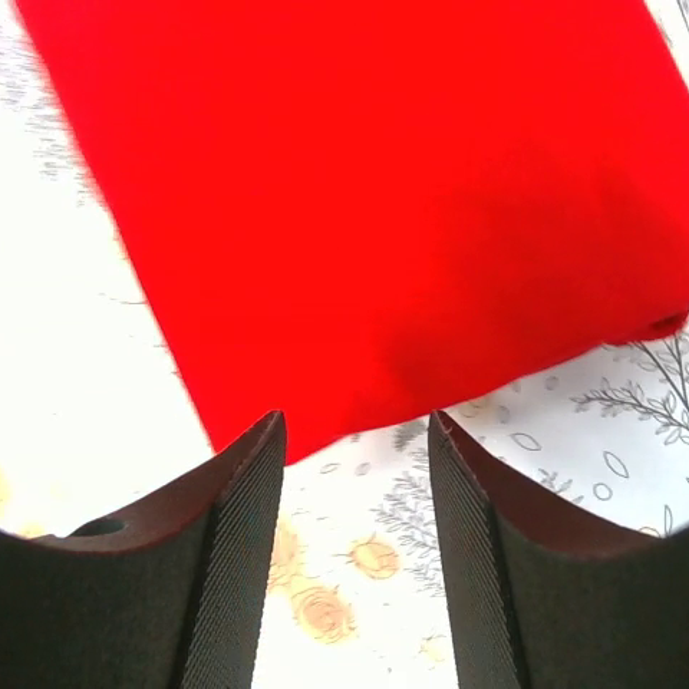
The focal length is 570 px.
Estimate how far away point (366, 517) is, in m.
0.24
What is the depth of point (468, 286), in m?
0.19
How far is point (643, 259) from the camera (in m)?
0.17
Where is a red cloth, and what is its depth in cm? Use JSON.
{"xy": [386, 207], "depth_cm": 19.2}
